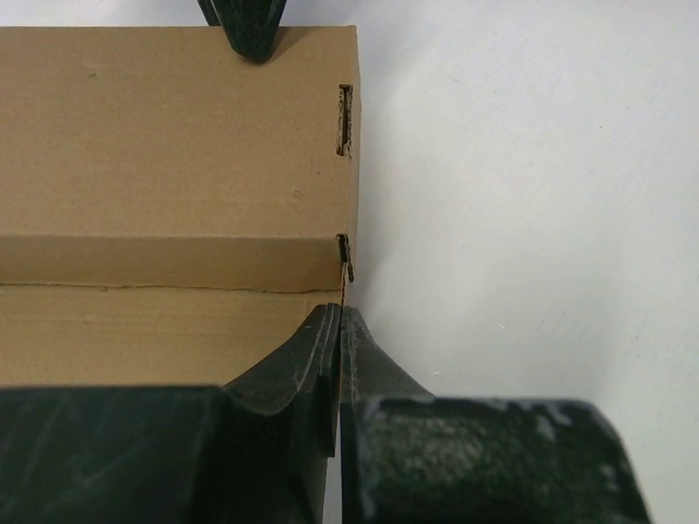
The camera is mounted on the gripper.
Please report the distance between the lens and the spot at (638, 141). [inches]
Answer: 7.9 in
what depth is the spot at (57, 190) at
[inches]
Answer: 5.6 in
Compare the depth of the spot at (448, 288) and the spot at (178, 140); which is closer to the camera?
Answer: The spot at (178, 140)
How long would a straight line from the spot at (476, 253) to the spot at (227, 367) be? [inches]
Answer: 4.4 in
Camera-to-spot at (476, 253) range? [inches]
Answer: 7.2 in
